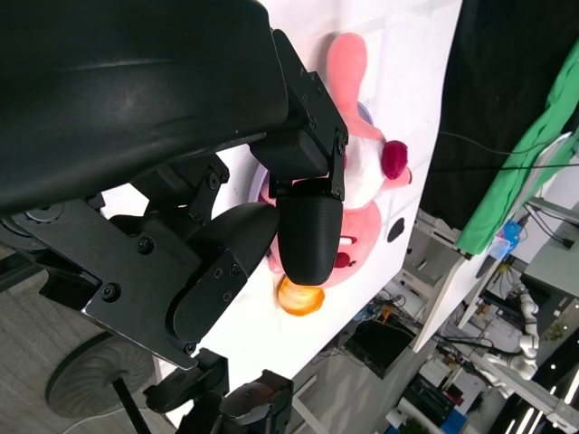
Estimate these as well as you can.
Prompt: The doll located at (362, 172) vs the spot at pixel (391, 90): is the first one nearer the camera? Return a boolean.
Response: True

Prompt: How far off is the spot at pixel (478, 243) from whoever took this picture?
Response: Approximately 102 cm.

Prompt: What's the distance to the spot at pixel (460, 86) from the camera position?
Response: Approximately 84 cm.

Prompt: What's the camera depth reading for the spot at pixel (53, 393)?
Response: Approximately 114 cm.

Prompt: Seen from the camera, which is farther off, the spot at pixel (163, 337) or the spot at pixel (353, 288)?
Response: The spot at pixel (353, 288).

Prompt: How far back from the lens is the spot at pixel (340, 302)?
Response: Approximately 71 cm.

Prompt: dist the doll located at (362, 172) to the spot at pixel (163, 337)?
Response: Approximately 24 cm.

